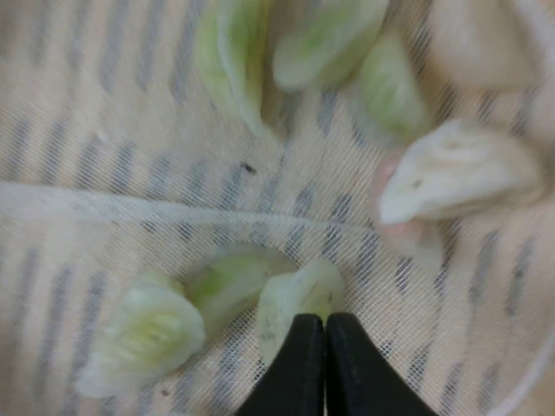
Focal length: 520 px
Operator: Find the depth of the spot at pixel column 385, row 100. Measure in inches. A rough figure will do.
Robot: About 7 inches
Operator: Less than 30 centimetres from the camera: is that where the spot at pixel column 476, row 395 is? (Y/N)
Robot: Y
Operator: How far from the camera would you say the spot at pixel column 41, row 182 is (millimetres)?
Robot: About 204 millimetres
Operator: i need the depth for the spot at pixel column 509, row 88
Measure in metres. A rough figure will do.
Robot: About 0.17 metres
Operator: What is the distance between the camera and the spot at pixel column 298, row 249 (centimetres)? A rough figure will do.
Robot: About 19 centimetres
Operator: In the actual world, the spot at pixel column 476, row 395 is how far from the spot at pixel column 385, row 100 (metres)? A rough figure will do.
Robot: About 0.11 metres
